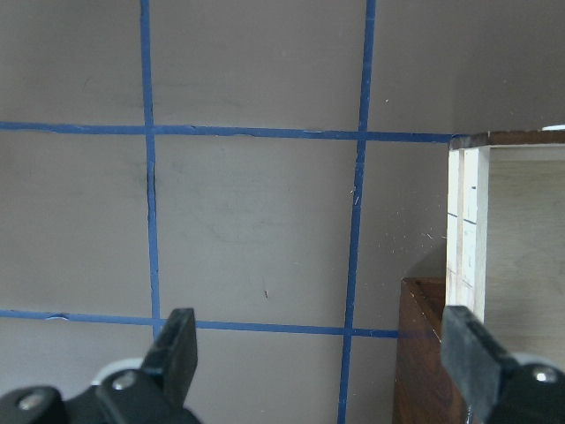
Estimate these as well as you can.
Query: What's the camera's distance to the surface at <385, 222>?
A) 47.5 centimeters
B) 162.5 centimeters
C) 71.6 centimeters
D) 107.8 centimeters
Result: A
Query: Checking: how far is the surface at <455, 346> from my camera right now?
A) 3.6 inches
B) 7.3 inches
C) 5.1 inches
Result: C
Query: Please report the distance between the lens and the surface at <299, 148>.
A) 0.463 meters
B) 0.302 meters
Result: A
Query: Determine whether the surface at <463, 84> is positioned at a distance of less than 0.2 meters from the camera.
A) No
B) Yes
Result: A
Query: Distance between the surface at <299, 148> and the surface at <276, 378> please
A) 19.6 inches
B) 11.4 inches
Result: B
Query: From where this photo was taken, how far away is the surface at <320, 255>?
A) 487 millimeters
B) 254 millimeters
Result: A
